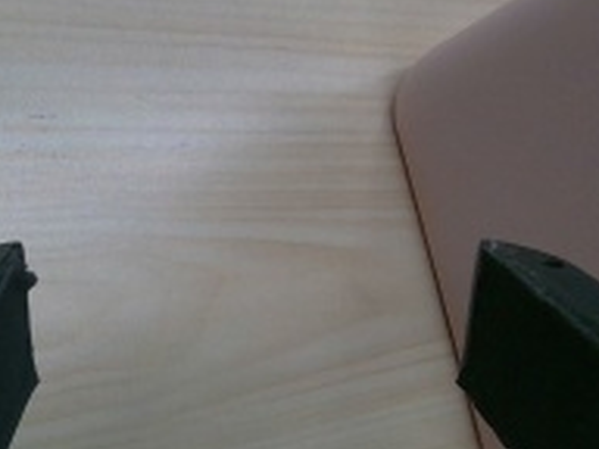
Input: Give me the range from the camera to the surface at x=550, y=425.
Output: 8.7 centimeters
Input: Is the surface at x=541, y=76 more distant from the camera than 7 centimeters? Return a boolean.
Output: True
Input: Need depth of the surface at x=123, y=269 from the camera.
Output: 17.9 centimeters
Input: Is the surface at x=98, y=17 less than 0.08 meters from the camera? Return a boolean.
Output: False
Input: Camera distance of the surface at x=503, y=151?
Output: 18.7 centimeters
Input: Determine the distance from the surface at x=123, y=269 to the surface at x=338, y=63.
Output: 9.7 centimeters
